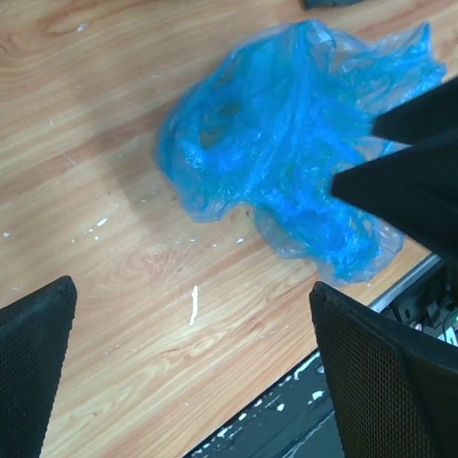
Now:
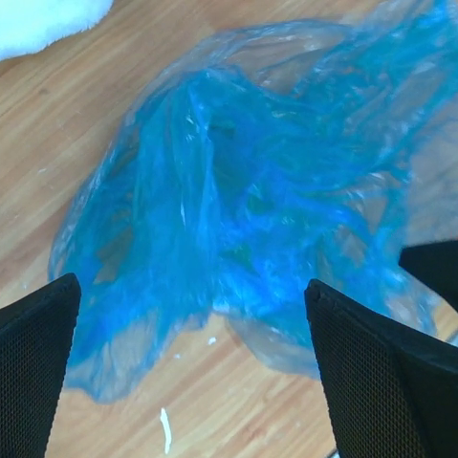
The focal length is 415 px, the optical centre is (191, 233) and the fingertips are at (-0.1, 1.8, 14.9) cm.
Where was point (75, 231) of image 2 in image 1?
[186, 114]
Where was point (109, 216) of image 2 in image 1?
[207, 113]
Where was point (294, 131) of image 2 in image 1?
[328, 95]
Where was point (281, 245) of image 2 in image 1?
[312, 165]
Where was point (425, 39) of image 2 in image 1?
[414, 59]
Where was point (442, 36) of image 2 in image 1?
[424, 59]
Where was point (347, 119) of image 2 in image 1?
[358, 100]
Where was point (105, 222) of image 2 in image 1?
[205, 115]
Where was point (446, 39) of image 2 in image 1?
[426, 61]
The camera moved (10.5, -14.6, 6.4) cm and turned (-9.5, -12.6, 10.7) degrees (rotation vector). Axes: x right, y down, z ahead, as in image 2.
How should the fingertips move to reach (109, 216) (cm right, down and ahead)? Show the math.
Match in image 1: (207, 113)
Lens distortion: small
With the camera's turn undone = (207, 113) rotated by (9.5, 12.6, -10.7) degrees = (273, 19)
Disparity in y = 19 - 216 = -197 px
Pixels from centre = 19 - 233 = -214 px
Depth = (focal length × move down - pixels from centre × move ahead) / disparity = (415 × (-14.6) - (-214) × 6.4) / (-197) = (-6059 - (-1369.6)) / (-197) = -4689.4 / (-197) = 23.8 cm
Right of the camera = (x - centre x) × depth / focal length = (109 - 191) × 23.8 / 415 = -4.7 cm
Down from the camera = (y - centre y) × depth / focal length = (216 - 233) × 23.8 / 415 = -1.0 cm
Offset = (right, down, depth) - fingertips = (-4.7, -1.0, 23.8) - (-0.1, 1.8, 14.9) = (-4.6, -2.8, 8.9) cm
Between the fingers? no
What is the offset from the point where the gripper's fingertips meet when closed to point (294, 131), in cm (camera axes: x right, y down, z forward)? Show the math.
Match in image 1: (328, 95)
Lens distortion: small
With the camera's turn undone = (328, 95) rotated by (9.5, 12.6, -10.7) degrees = (414, -44)
Disparity in y = -44 - 131 = -175 px
Pixels from centre = -44 - 233 = -277 px
Depth = (focal length × move down - pixels from centre × move ahead) / disparity = (415 × (-14.6) - (-277) × 6.4) / (-175) = (-6059 - (-1772.8)) / (-175) = -4286.2 / (-175) = 24.5 cm
Right of the camera = (x - centre x) × depth / focal length = (294 - 191) × 24.5 / 415 = 6.1 cm
Down from the camera = (y - centre y) × depth / focal length = (131 - 233) × 24.5 / 415 = -6.0 cm
Offset = (right, down, depth) - fingertips = (6.1, -6.0, 24.5) - (-0.1, 1.8, 14.9) = (6.2, -7.8, 9.6) cm
Between the fingers? no
